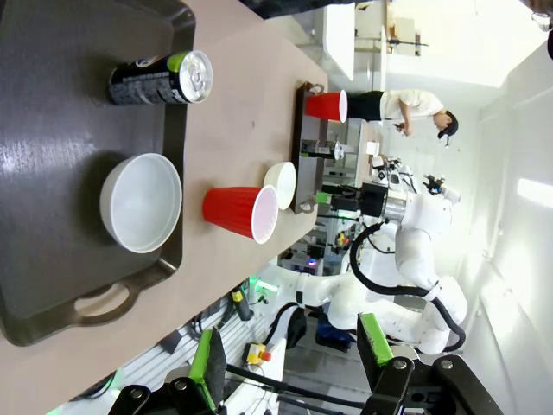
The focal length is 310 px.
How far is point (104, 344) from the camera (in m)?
0.351
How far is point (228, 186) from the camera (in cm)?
59.4
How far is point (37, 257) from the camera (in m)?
0.252
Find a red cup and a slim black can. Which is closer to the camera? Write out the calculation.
Red cup: pixel (327, 105), depth ~ 89.8 cm
Slim black can: pixel (160, 78), depth ~ 25.9 cm
Compare the depths: 25.9 < 89.8
Answer: slim black can
